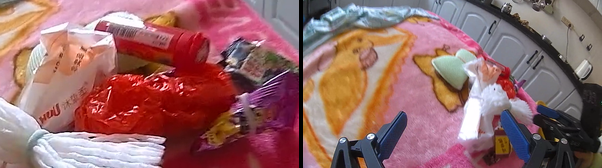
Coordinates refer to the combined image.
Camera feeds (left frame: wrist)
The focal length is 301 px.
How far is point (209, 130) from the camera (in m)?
0.198
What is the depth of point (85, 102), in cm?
19.1
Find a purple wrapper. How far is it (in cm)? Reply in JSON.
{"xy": [255, 111], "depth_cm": 18.5}
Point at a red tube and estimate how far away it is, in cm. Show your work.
Pixel: (157, 40)
Edges: (147, 61), (155, 25)
Apparent size = sqrt((155 - 147)^2 + (61 - 25)^2) = 37 px
Physical size: about 2.8 cm
Depth = focal length * physical size / apparent size = 301 * 2.8 / 37 = 22.8 cm
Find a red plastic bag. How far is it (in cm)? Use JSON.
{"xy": [157, 96], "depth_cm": 18.3}
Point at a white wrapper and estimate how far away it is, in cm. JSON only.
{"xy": [68, 67], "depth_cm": 21.0}
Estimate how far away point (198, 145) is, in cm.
20.0
